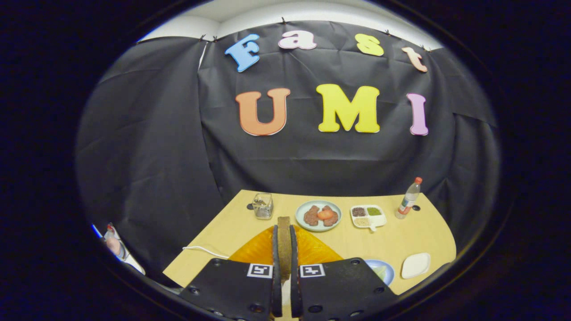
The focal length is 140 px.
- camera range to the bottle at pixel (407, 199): 445 mm
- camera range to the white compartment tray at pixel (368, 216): 528 mm
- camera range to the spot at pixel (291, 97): 712 mm
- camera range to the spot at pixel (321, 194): 877 mm
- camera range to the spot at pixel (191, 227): 694 mm
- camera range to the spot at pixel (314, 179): 848 mm
